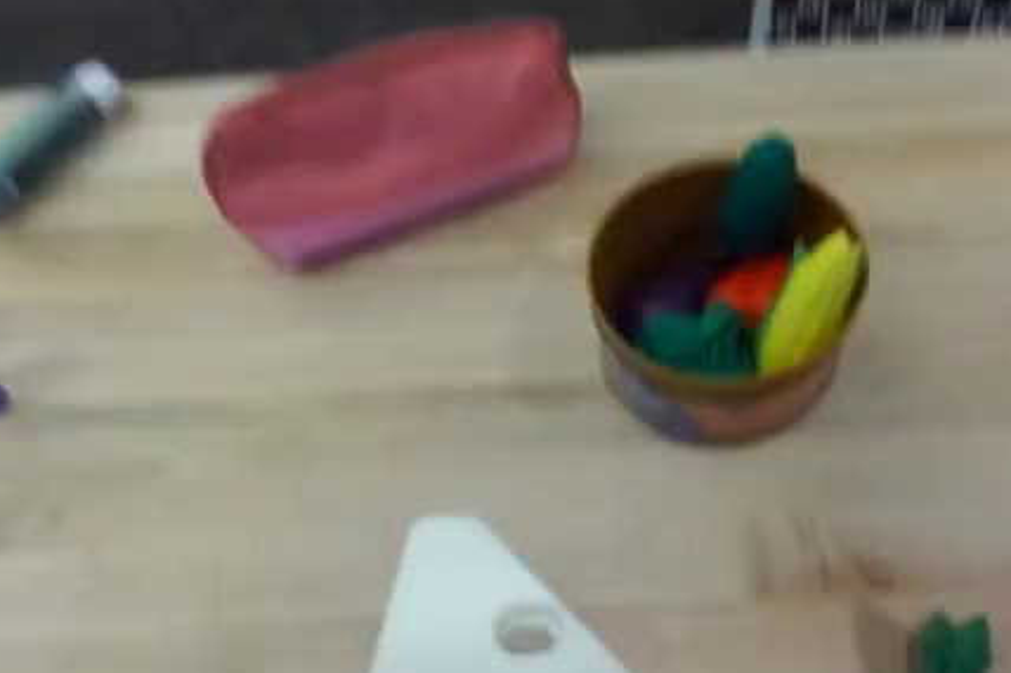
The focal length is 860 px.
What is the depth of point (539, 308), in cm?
53.1
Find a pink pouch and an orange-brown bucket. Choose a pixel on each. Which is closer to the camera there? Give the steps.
Pink pouch: pixel (393, 138), depth ≈ 52.9 cm
Orange-brown bucket: pixel (702, 409), depth ≈ 43.3 cm
Comparison: 43.3 < 52.9
Closer: orange-brown bucket
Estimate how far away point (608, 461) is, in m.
0.48
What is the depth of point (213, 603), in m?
0.46
